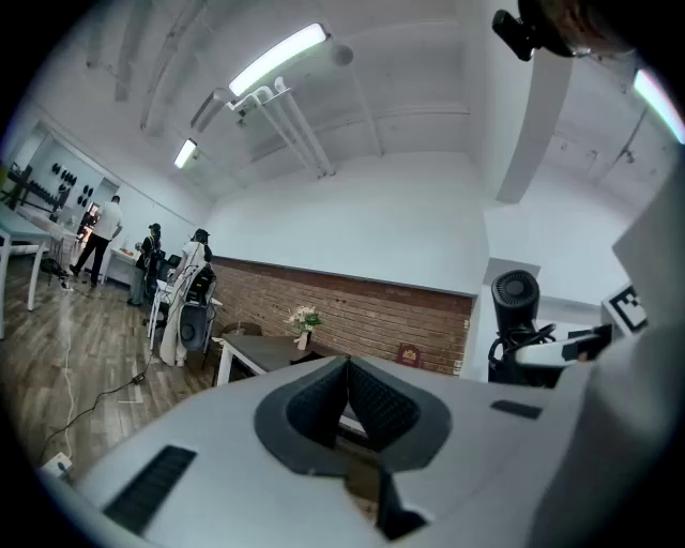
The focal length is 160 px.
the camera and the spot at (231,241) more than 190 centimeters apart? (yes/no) yes
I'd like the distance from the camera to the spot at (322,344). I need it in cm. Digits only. 144
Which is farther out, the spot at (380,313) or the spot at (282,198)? spot at (282,198)
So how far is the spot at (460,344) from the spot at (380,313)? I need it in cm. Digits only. 70
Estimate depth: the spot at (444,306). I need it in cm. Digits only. 117
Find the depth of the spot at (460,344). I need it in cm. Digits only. 102
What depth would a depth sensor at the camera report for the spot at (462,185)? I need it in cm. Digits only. 127
